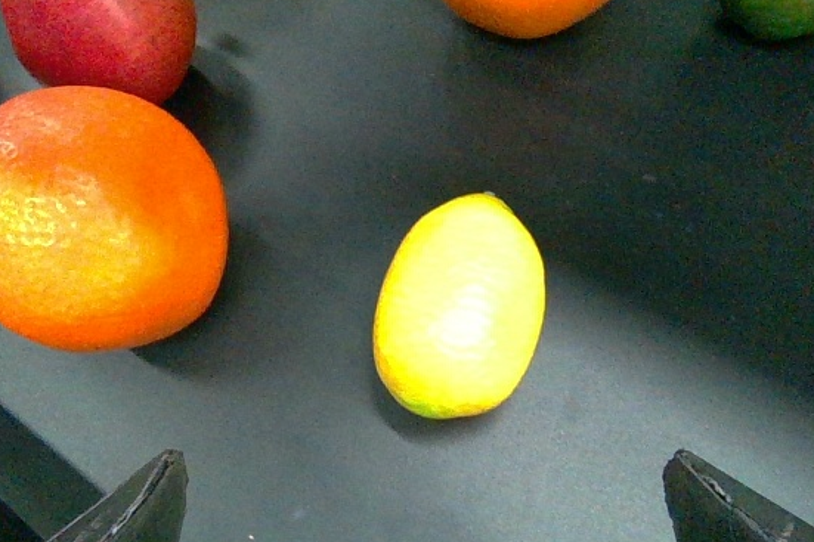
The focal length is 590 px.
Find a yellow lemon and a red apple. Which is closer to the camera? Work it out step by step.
Yellow lemon: pixel (460, 309), depth ~ 18.0 cm
Red apple: pixel (99, 30), depth ~ 23.3 cm
Comparison: 18.0 < 23.3
Closer: yellow lemon
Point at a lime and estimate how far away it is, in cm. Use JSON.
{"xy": [786, 2], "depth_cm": 23.2}
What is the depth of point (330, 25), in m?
0.292
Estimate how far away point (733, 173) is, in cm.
23.8
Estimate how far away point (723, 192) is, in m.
0.236
